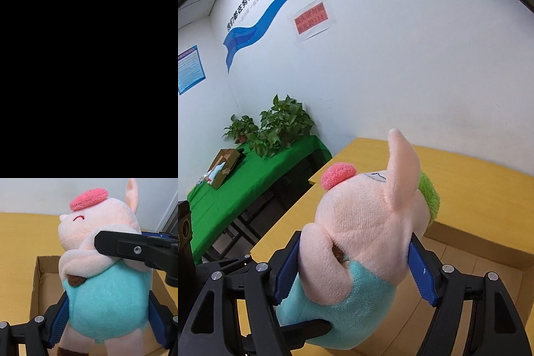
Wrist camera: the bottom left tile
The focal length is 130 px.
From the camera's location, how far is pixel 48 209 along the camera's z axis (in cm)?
69.1

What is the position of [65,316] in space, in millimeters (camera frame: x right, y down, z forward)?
(-19, 38, 97)

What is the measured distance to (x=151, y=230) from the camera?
37.29 inches

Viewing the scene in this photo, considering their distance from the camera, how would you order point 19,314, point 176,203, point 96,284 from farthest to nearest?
point 176,203 → point 19,314 → point 96,284

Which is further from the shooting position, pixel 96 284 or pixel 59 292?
pixel 59 292

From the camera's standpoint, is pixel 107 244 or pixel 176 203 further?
pixel 176 203

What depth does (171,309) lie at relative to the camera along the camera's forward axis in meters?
0.401

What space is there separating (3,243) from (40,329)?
508mm

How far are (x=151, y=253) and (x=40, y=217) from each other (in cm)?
70.1

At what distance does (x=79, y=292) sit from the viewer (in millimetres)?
103

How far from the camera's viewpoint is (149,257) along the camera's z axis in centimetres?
7.0

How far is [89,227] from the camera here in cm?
10.5

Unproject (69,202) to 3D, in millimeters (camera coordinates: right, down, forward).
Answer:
(-122, -360, 690)

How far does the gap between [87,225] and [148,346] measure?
0.386m

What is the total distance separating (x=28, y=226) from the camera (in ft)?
1.866

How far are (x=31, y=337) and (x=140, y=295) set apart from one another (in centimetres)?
8.1

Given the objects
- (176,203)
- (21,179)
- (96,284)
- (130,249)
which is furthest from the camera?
(176,203)

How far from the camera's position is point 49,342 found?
6.9 centimetres

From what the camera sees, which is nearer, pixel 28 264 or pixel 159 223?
pixel 28 264

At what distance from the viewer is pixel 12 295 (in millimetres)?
340

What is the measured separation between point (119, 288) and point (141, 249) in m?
0.034

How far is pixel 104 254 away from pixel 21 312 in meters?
0.327

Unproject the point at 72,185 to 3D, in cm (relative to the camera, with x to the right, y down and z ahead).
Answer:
(-10.3, -42.9, 61.3)
